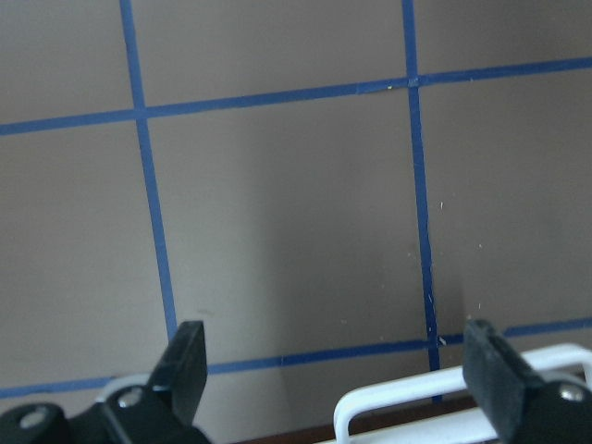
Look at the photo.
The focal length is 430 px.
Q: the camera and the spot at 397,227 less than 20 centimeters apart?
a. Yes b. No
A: b
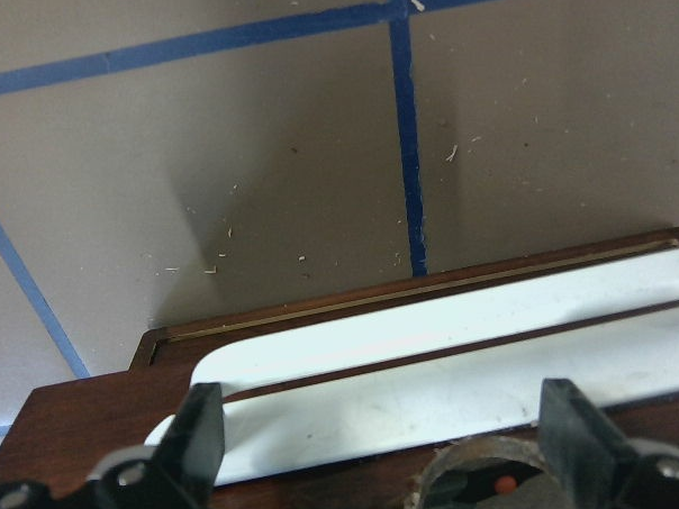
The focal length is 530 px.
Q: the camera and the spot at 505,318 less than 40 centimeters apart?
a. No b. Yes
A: b
